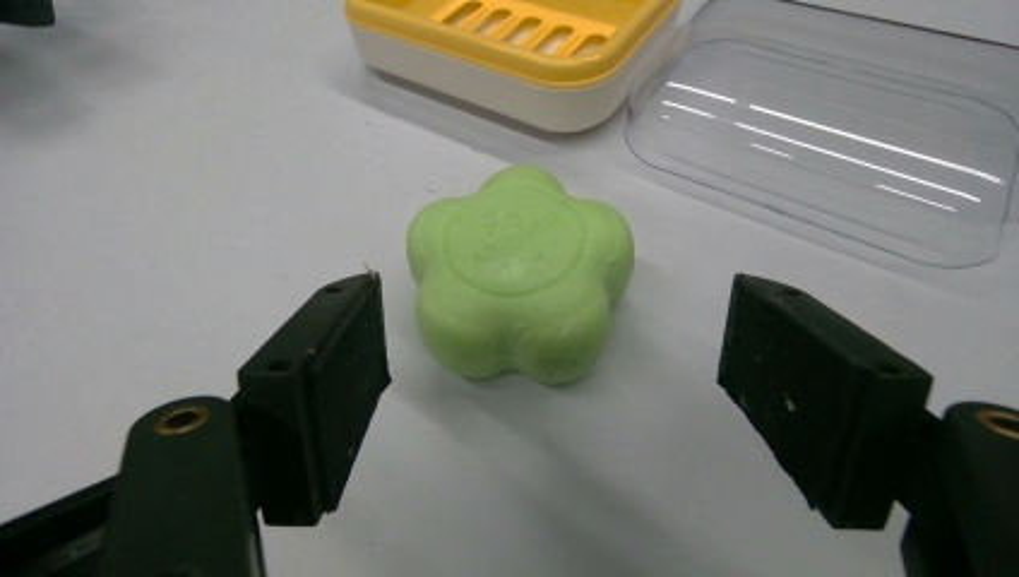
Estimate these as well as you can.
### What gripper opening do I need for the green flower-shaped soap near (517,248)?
5.9 cm

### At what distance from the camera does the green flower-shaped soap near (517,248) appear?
13.6 cm

